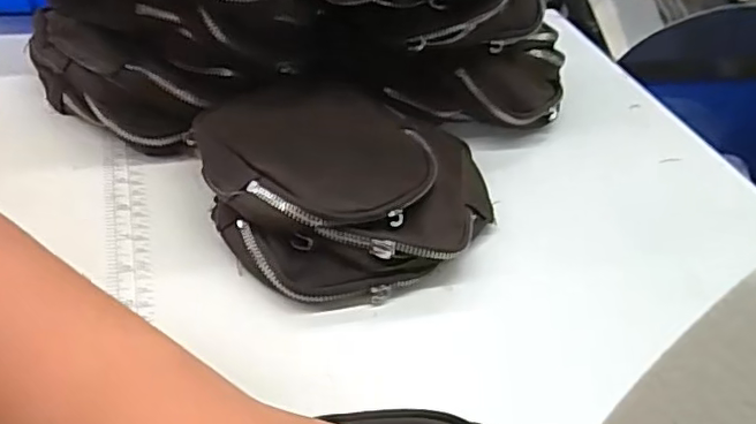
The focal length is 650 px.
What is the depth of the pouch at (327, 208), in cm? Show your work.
Edge pixels: (210, 213), (494, 213)
Real size ≈ 17.5 cm
Apparent size = 494 - 210 = 284 px
Distance = focal length × real size / apparent size = 650 × 17.5 / 284 = 40.1 cm
